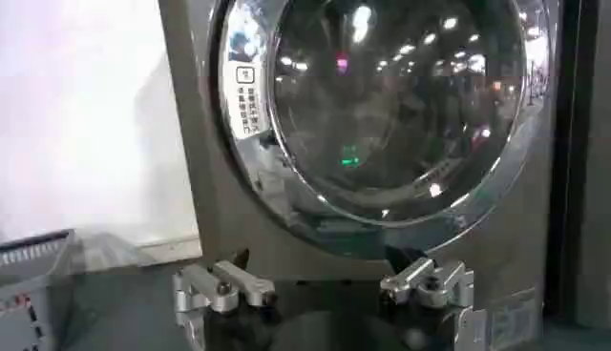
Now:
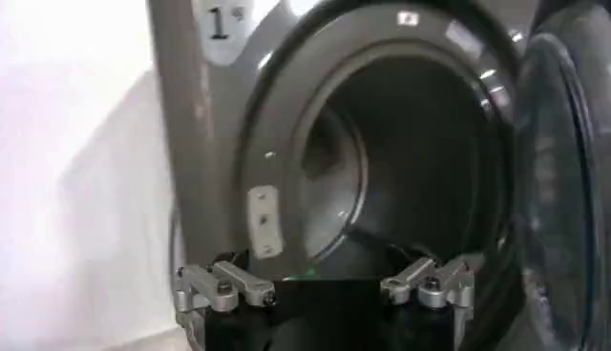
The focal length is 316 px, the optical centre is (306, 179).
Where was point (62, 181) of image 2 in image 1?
[135, 101]
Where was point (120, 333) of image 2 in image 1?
[184, 226]
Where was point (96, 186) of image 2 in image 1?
[161, 106]
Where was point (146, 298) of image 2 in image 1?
hidden
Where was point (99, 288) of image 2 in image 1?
[167, 189]
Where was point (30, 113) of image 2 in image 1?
[109, 43]
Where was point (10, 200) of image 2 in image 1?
[101, 115]
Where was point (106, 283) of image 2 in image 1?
[172, 186]
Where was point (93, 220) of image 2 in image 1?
[159, 134]
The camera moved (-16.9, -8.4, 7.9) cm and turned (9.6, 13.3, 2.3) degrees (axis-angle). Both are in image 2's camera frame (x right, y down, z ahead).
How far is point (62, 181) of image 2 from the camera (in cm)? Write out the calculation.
Match in image 1: (135, 101)
Lens distortion: small
Without the rotation = (135, 101) rotated by (-9.6, -13.3, -2.3) degrees = (29, 156)
Disparity in x = 29 − 62 = -33 px
Pixels from centre = 29 − 306 = -277 px
Depth = (focal length × move right − pixels from centre × move ahead) ÷ disparity = (316 × (-16.9) − (-277) × 7.9) ÷ (-33) = (-5340.4 − (-2188.3)) ÷ (-33) = -3152.1 ÷ (-33) = 95.5 cm
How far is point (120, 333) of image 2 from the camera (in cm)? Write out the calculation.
Match in image 1: (184, 226)
Lens distortion: small
Without the rotation = (184, 226) rotated by (-9.6, -13.3, -2.3) degrees = (85, 300)
Disparity in x = 85 − 120 = -35 px
Pixels from centre = 85 − 306 = -221 px
Depth = (focal length × move right − pixels from centre × move ahead) ÷ disparity = (316 × (-16.9) − (-221) × 7.9) ÷ (-35) = (-5340.4 − (-1745.9)) ÷ (-35) = -3594.5 ÷ (-35) = 102.7 cm
